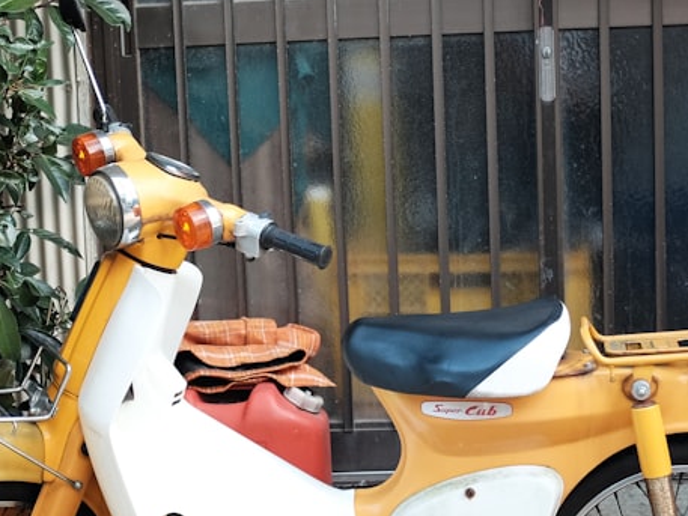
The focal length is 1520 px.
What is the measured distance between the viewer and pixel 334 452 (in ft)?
17.3

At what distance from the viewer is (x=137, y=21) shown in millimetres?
5273

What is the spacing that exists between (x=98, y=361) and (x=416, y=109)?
1.69 meters

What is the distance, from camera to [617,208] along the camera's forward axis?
5201 mm

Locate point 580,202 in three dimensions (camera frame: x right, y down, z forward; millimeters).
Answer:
(806, -189, 5199)

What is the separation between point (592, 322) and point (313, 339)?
0.99 metres

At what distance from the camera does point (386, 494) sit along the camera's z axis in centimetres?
412

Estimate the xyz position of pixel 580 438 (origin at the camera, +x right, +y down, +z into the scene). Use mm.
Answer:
(633, 483, 4039)

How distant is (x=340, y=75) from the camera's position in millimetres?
5221

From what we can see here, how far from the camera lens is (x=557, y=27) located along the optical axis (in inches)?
201

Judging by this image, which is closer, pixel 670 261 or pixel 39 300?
pixel 39 300

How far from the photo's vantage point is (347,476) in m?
5.27

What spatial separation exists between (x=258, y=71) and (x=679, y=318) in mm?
1676

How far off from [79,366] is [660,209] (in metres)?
2.13

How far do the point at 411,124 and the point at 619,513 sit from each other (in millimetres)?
1493

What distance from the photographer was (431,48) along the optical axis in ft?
17.1

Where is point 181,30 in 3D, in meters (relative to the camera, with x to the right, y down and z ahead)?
(-0.55, -0.77, 5.24)

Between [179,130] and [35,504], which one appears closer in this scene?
[35,504]

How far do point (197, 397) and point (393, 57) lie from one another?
1.42 meters

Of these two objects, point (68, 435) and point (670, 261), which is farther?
point (670, 261)

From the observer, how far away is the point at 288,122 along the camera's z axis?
5.23 meters
